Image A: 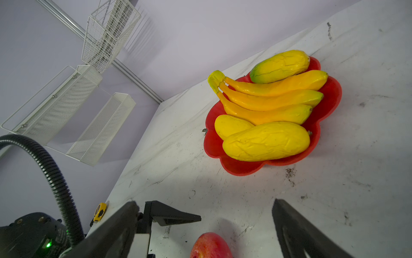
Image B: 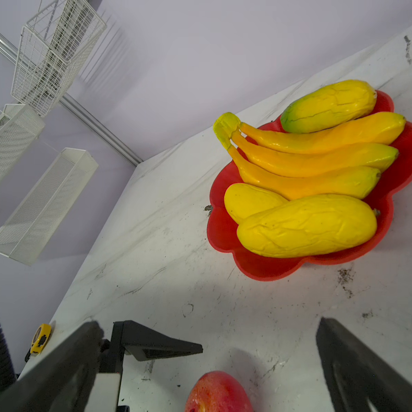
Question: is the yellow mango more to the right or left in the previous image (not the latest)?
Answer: right

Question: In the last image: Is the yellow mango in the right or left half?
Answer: right

